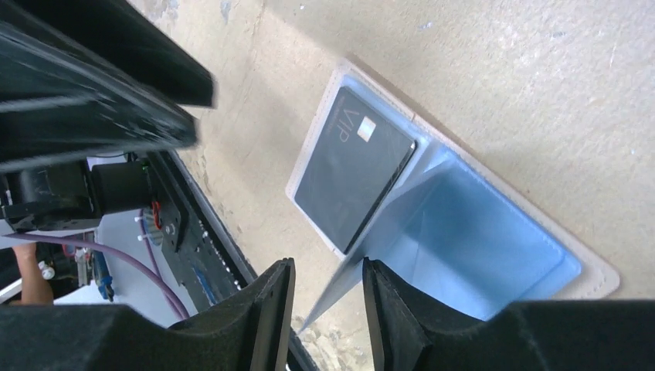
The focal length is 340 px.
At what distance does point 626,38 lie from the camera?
10.6 centimetres

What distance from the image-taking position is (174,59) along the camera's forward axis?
0.15 m

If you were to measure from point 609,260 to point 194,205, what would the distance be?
1.191 ft

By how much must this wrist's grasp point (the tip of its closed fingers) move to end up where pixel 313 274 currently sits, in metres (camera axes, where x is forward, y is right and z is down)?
(0.095, -0.012, 0.035)

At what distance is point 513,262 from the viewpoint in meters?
0.14

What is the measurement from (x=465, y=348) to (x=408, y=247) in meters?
0.13

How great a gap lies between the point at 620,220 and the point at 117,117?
0.598 ft

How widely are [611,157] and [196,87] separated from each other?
6.66 inches

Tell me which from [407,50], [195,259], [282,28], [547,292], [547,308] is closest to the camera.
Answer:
[547,308]

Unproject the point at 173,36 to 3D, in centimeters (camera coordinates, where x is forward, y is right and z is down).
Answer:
(34.9, -16.8, -16.1)

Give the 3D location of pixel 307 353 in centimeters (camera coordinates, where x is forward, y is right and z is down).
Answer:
(26.8, -2.1, 13.1)

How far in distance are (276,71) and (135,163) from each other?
290mm

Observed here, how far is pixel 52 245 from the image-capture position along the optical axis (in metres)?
1.41

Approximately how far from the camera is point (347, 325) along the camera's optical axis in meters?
0.23

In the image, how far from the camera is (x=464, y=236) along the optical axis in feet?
0.50

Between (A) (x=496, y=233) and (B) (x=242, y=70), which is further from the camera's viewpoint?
(B) (x=242, y=70)

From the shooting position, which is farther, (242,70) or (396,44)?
(242,70)

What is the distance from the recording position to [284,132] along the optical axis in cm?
24.0

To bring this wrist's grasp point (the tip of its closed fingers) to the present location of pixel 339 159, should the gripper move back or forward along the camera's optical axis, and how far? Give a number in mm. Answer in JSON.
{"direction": "forward", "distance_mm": 56}

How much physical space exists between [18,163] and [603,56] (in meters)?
0.21

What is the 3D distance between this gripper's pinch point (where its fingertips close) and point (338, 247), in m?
0.07

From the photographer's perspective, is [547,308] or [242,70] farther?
[242,70]

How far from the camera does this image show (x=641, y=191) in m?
0.11

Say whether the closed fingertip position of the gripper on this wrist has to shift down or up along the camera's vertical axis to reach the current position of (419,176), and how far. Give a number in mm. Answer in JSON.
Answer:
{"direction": "up", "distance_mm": 33}

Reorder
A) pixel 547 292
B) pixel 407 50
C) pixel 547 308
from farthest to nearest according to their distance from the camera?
pixel 407 50
pixel 547 292
pixel 547 308

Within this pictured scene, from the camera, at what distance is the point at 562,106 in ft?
0.40

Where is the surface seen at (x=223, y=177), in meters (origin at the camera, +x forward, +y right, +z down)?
(0.319, -0.105, -0.012)
